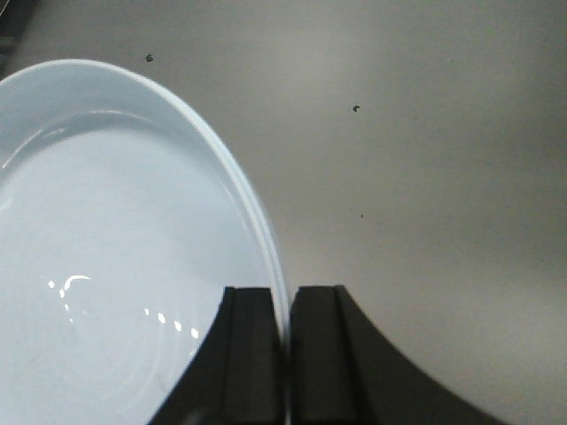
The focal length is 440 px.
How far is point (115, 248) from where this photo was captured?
15.5cm

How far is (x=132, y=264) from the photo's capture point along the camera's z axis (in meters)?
0.152

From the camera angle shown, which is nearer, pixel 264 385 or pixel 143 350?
pixel 264 385

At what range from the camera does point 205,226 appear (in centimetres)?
14.2

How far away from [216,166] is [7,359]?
110mm

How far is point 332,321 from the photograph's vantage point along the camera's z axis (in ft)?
0.314

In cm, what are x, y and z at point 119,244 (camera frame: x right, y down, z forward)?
(-5.7, 1.6, 15.4)

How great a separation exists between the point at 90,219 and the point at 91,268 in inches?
0.70

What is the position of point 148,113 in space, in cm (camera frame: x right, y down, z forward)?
(-4.3, -2.7, 14.1)

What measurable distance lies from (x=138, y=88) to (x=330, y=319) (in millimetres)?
88

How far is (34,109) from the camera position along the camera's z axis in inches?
6.09

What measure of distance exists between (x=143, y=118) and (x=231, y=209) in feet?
0.138

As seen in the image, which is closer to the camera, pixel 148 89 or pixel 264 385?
pixel 264 385

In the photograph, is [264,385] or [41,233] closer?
[264,385]

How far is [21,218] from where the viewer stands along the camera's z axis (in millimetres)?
164

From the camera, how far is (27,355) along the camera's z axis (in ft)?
0.527

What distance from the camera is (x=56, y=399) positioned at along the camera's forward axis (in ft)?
0.507

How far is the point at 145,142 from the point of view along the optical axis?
0.484 ft

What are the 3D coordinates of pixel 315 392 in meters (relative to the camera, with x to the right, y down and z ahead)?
(0.006, 0.035, 0.079)

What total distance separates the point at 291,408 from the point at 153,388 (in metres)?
0.079

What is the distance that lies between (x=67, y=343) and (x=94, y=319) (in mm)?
14
